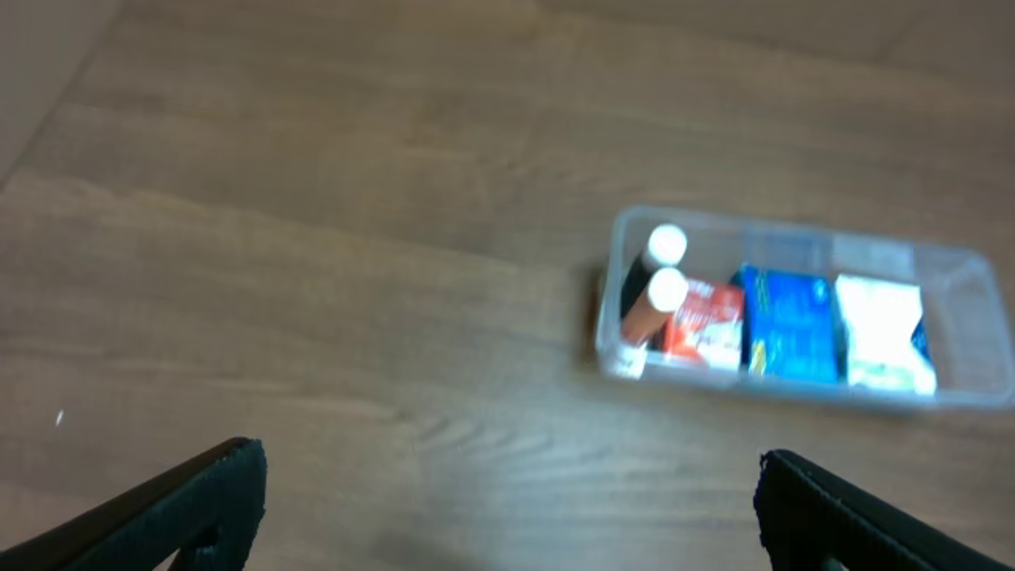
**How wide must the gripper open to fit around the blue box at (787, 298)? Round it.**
8 cm

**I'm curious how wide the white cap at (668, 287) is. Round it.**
3 cm

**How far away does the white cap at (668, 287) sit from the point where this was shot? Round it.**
36 cm

